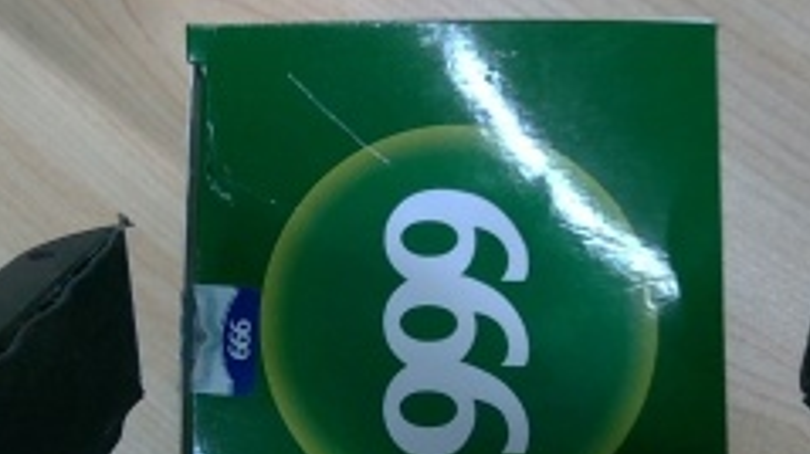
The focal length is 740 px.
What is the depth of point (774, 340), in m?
0.171
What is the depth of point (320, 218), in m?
0.102
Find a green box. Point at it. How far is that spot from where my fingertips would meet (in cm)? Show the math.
Where the fingertips would meet: pixel (460, 249), depth ≈ 11.2 cm
Green box: pixel (455, 438), depth ≈ 9.8 cm
Ahead = object depth - fingertip depth = 9.8 - 11.2 = -1.4 cm
Right of the fingertips ≈ -0.2 cm
Down from the fingertips ≈ 2.4 cm
Straight-line distance = √(ahead² + right² + down²) = √((-1.4)² + (-0.2)² + 2.4²) = 2.8 cm
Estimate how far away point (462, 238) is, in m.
0.100
